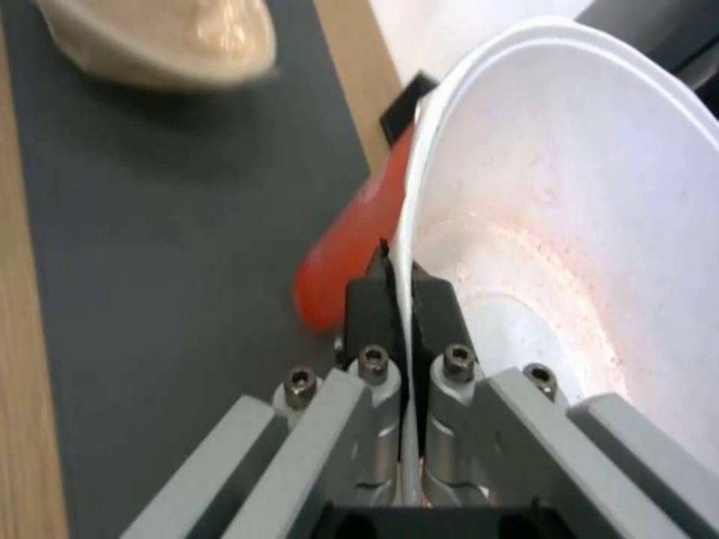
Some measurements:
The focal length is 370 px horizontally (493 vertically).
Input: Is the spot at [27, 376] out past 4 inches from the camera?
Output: Yes
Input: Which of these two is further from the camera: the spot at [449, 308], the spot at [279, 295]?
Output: The spot at [279, 295] is more distant.
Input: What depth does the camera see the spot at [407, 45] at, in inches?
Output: 29.5 inches, roughly.
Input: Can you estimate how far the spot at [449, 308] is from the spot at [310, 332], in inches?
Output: Around 10.0 inches, point to point.
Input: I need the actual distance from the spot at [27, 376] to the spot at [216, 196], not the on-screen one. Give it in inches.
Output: It's about 6.6 inches.
